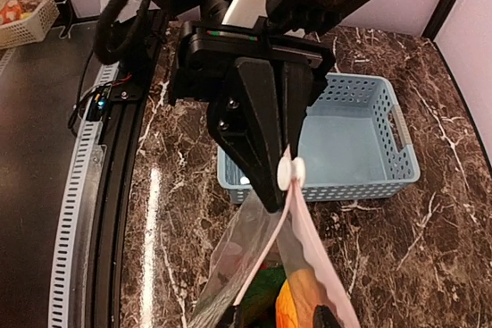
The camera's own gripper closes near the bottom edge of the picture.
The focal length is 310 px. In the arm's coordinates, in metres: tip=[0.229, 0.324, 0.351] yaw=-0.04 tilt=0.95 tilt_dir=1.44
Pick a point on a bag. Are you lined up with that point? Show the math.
Bag: at (288, 231)
Spot straight below the gripper: (249, 317)
Offset right in the image ≈ 0.009 m
Offset up in the image ≈ 0.041 m
Image right, in the arm's axes = (cos(yaw), sin(yaw)) = (cos(-0.04), sin(-0.04)) = (0.999, -0.040)
Image up, in the arm's axes = (-sin(yaw), cos(yaw)) = (0.040, 0.999)
Move = offset right * image right + offset up * image up = 0.009 * (0.999, -0.040) + 0.041 * (0.040, 0.999) = (0.011, 0.041) m
Target = tip + move = (0.229, 0.324) + (0.011, 0.041) = (0.240, 0.365) m
Length of the move = sqrt(0.011^2 + 0.041^2) = 0.042 m
Lined up (within 0.02 m)? 0.042 >= 0.02, so no
